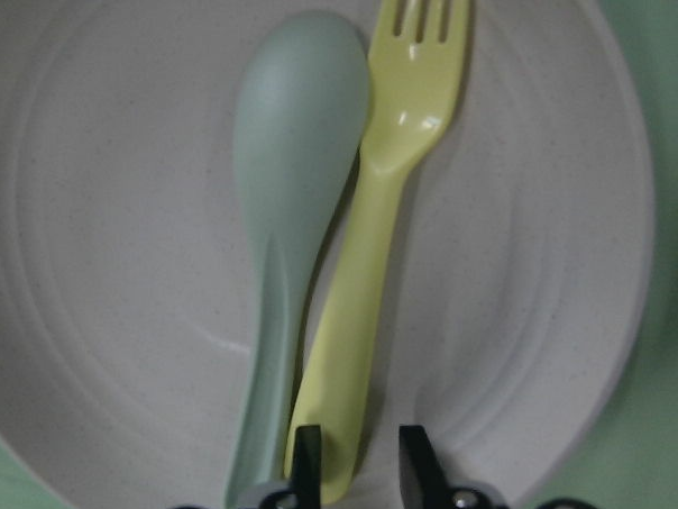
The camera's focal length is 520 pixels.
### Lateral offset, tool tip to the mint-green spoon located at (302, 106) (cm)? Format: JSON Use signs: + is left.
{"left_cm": 1.6}

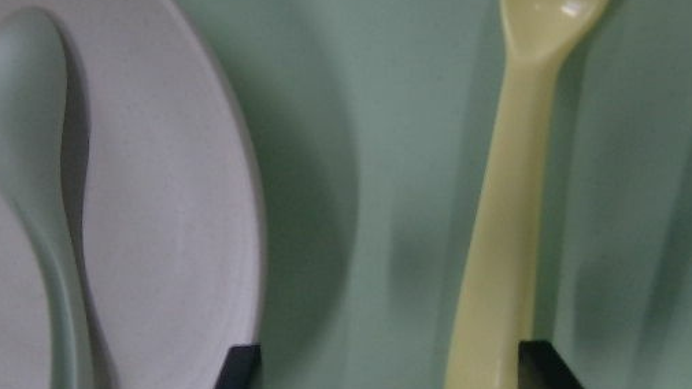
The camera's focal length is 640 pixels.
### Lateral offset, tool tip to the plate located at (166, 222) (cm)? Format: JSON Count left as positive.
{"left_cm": 6.7}

